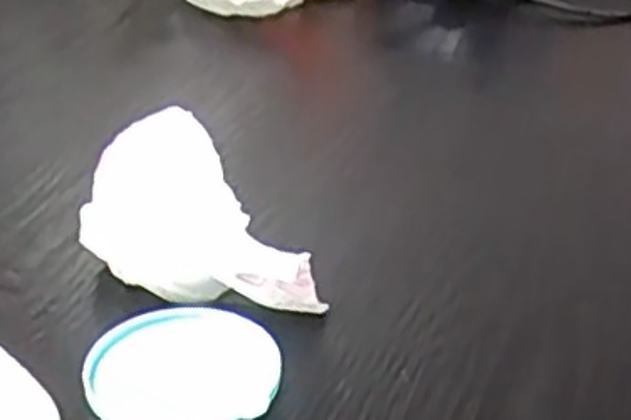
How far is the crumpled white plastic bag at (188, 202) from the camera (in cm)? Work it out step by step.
Opposite edges: (156, 112), (324, 314)
Actual size ≈ 12.7 cm
Size in pixels = √((324 - 156)² + (314 - 112)²) = 263 px
Focal length ≈ 960 px
Distance from the camera = focal length × actual size / size in pixels = 960 × 12.7 / 263 = 46.4 cm
